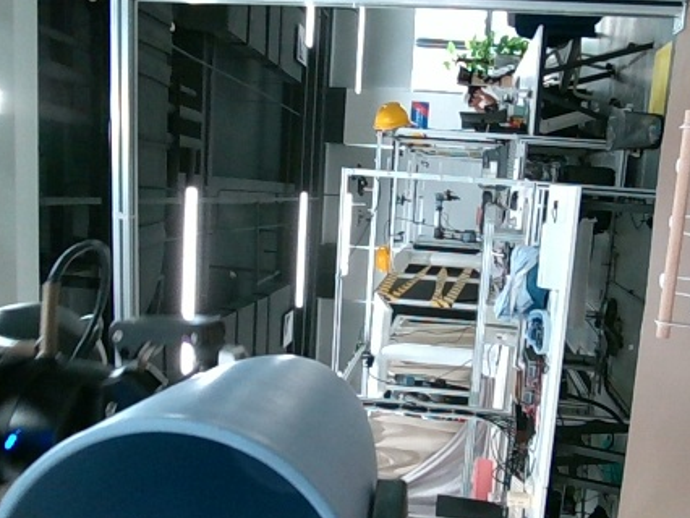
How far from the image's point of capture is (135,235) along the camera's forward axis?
58.47 inches

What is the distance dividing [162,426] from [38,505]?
0.043m

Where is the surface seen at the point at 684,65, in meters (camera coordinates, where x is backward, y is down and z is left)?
(-1.177, -0.381, -0.665)

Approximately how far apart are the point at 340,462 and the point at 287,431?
0.016 m

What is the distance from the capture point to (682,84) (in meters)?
1.178

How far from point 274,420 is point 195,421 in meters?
0.018

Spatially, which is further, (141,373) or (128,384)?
(141,373)

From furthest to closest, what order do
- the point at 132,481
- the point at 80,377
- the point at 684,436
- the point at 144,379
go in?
the point at 684,436, the point at 144,379, the point at 80,377, the point at 132,481

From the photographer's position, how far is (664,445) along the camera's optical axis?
1128 millimetres

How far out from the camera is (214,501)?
7.81 inches

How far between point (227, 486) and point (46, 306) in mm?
145

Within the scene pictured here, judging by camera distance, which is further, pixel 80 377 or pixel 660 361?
pixel 660 361

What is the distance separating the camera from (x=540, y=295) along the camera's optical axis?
2774 millimetres

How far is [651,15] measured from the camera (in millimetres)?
1233

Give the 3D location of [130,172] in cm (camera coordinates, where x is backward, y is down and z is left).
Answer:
(-145.5, -19.1, 47.3)

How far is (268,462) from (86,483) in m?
0.062

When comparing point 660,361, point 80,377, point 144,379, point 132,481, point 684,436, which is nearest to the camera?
point 132,481

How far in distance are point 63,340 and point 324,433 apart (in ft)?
0.718

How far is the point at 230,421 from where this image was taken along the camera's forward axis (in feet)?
0.422

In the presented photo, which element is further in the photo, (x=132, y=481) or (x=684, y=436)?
(x=684, y=436)

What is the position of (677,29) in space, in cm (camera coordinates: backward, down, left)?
(-121.8, -46.6, -67.3)

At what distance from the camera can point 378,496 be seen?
146 mm

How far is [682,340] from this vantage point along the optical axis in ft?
3.511
